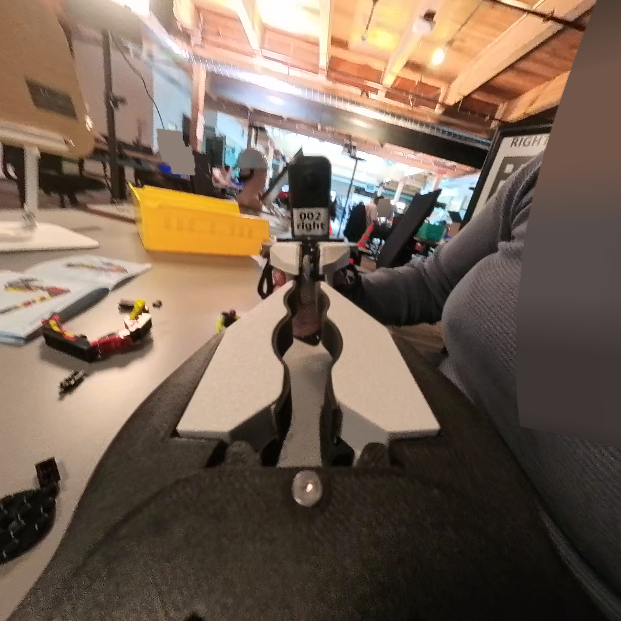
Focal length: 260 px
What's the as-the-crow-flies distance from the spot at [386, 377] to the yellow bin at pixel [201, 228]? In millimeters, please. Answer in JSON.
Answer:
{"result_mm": 612}
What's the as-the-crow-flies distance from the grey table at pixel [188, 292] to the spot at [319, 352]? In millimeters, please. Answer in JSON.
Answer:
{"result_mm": 233}
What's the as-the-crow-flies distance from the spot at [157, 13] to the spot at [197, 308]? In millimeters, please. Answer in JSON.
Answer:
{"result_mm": 923}
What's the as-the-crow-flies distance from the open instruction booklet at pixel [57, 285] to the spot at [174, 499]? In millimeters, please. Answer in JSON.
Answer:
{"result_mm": 383}
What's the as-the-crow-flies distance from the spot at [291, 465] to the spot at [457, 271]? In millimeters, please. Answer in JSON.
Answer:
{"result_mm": 331}
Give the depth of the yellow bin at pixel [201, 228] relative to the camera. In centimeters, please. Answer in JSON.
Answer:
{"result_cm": 59}
